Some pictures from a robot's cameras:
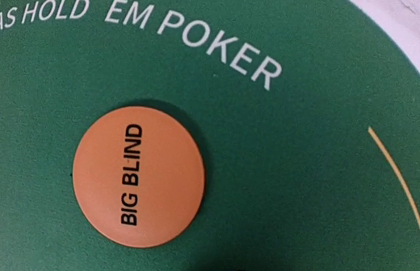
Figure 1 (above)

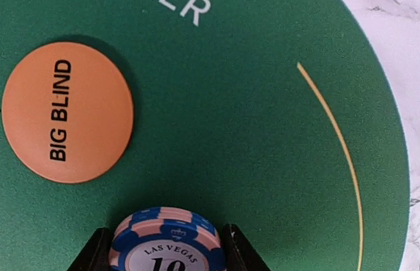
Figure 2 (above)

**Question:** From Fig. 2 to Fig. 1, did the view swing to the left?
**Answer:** yes

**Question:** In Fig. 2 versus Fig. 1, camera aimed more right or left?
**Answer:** right

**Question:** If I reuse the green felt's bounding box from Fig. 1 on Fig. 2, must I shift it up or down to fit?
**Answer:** up

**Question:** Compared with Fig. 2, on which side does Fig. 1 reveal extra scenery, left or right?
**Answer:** left

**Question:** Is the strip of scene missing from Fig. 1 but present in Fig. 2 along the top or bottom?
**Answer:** bottom

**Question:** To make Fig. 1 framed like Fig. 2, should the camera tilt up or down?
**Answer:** down

